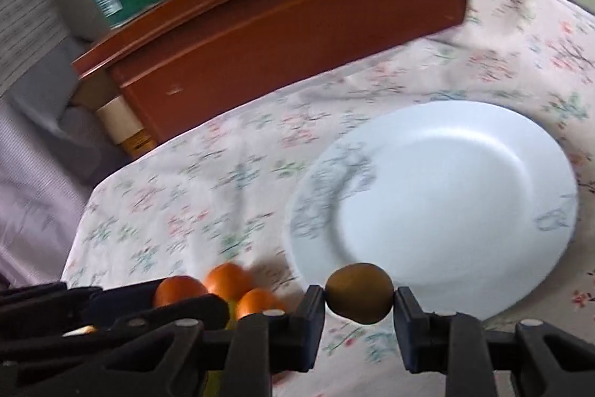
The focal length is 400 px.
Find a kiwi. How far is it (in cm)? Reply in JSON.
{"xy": [360, 290], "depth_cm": 14.1}
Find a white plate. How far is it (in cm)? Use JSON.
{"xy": [455, 196], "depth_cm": 27.3}
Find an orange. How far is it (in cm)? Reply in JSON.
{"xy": [173, 290], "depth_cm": 16.6}
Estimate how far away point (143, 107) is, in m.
0.420
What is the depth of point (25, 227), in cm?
51.9
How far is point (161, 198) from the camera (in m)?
0.403
